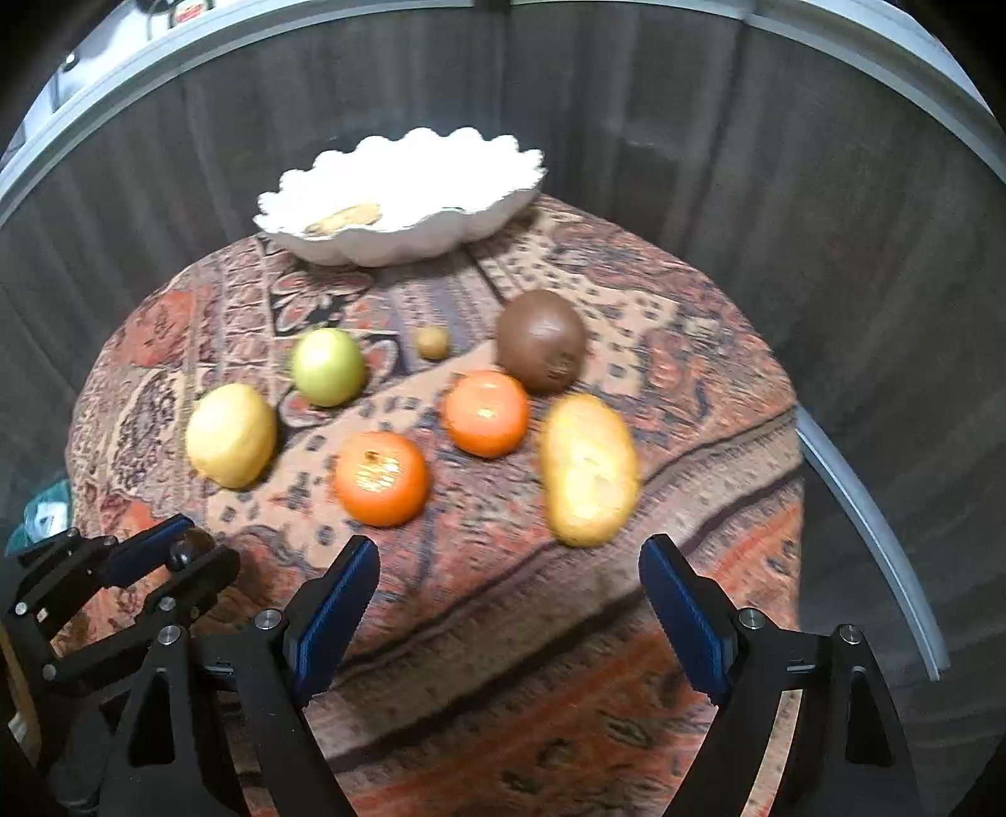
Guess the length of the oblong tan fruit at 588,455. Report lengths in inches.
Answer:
2.9 in, roughly.
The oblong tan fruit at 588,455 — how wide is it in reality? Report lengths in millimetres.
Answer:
I'd say 46 mm.
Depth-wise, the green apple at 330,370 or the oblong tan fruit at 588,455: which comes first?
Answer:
Should be the oblong tan fruit.
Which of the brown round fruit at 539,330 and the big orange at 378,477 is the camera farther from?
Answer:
The brown round fruit is further away.
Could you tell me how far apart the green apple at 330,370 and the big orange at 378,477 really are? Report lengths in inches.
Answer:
~3.2 in
